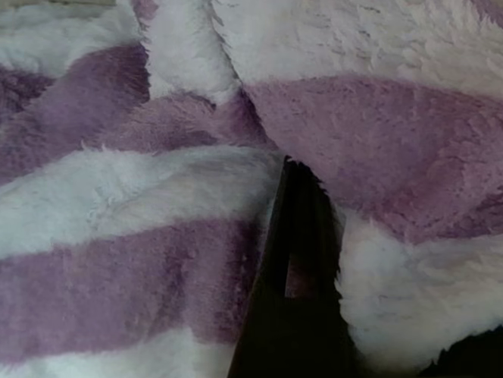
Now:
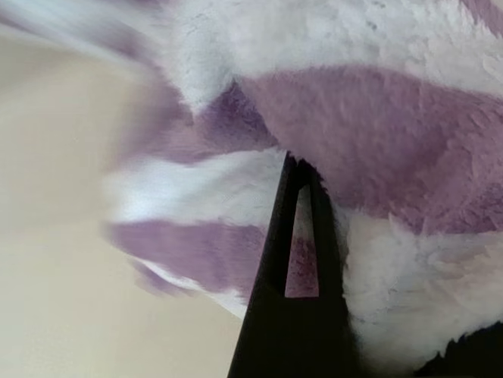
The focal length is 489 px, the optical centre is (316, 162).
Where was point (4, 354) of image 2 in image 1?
out of view
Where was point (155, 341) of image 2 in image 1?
out of view
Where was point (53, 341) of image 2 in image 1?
out of view
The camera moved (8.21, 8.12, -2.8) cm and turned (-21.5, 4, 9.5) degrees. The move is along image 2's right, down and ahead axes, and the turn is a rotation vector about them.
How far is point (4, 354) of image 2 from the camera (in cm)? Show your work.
In image 1: out of view, so can't triangulate
Depth ≈ 27.0 cm
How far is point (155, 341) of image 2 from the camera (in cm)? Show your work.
In image 1: out of view, so can't triangulate
Depth ≈ 25.2 cm
